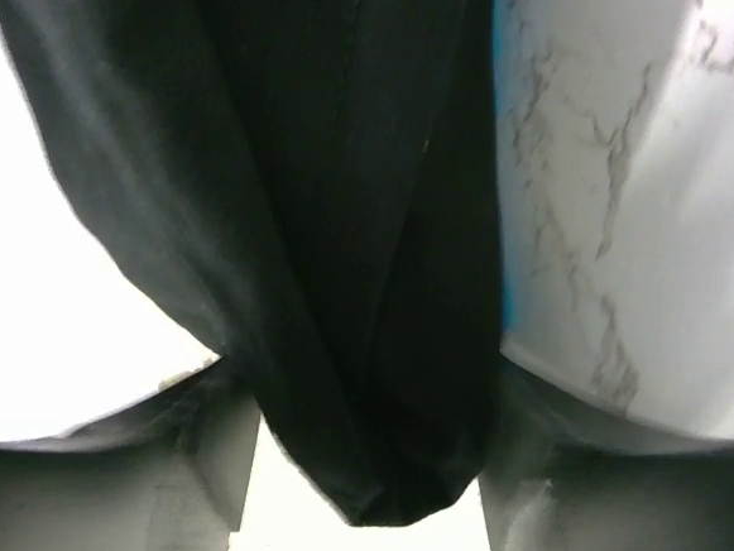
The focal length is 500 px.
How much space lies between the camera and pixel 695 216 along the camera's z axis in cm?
8.4

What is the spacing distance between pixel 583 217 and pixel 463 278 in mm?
30

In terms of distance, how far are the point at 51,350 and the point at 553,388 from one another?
0.414 meters

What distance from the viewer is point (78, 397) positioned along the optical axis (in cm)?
43.6

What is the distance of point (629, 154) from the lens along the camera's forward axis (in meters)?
0.091

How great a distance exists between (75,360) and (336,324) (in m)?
0.382

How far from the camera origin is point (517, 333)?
0.136 metres

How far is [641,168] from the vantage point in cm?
9.0

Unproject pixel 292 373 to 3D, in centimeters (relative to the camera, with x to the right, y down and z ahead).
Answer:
(-1.7, 2.2, 11.4)

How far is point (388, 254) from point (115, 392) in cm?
43.2

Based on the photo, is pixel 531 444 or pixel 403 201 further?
pixel 403 201

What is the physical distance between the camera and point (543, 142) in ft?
0.350

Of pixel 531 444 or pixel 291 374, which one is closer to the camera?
pixel 531 444

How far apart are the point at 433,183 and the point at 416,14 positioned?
0.035 metres

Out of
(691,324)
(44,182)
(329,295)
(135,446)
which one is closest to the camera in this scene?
(135,446)

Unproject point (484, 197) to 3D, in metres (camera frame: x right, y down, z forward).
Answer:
(0.028, -0.018, 0.116)

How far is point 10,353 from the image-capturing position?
372mm

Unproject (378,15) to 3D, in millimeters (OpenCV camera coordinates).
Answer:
(2, -53, 100)

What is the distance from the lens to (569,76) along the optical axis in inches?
3.78

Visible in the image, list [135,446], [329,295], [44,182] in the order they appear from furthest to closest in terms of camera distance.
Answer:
[44,182] > [329,295] > [135,446]

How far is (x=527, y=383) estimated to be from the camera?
9.6 cm

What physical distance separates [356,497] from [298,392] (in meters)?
0.033

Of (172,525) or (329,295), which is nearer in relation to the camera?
(172,525)
